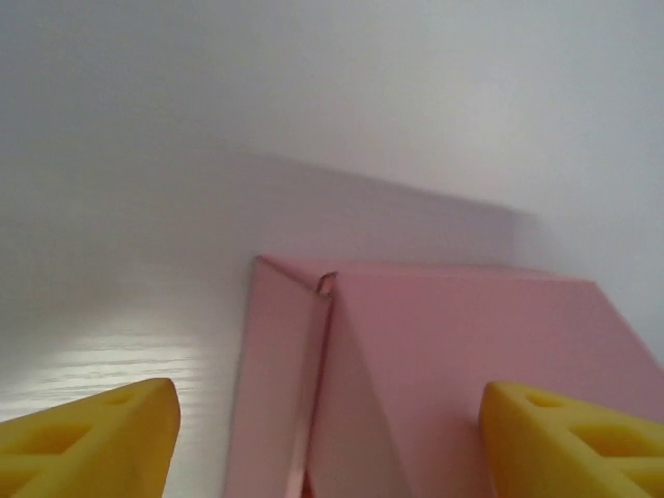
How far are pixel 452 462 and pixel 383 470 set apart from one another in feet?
0.049

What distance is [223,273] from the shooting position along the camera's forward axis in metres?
0.128

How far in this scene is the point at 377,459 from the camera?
3.40 inches

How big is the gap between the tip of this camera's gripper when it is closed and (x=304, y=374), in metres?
0.016

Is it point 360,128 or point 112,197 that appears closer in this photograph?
point 112,197

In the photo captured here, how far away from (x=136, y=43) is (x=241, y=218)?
53 millimetres

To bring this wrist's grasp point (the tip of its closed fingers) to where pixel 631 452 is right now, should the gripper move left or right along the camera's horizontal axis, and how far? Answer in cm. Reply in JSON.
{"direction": "right", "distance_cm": 4.9}

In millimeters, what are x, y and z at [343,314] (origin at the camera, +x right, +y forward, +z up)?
(4, 98, -16)

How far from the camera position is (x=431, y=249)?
18.2cm

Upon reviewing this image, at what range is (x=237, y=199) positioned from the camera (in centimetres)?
12.5

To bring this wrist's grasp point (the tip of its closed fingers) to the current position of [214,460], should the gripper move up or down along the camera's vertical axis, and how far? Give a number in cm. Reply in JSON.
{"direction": "down", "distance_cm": 3.9}

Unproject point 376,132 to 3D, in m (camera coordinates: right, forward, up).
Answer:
(0.017, 0.149, 0.043)

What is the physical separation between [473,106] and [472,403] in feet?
0.423

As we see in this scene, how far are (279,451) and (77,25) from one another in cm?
12.0

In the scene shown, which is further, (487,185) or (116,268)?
(487,185)

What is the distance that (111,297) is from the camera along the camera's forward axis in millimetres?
111

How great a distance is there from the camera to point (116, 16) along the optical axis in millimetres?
96

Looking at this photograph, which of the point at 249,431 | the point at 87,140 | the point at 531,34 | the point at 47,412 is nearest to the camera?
the point at 47,412

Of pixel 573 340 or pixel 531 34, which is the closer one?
pixel 573 340

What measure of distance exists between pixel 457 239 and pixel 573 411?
12.2 centimetres

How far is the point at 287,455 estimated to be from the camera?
113 mm

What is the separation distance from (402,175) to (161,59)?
9.4 cm

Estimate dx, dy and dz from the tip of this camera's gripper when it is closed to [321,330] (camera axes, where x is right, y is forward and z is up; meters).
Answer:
(-0.004, 0.009, 0.014)

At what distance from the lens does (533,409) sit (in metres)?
0.075

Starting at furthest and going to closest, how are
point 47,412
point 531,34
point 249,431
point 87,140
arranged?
point 531,34 → point 249,431 → point 87,140 → point 47,412

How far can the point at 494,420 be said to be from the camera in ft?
0.283

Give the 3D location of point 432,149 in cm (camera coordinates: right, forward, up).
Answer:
(4.3, 16.7, 4.1)
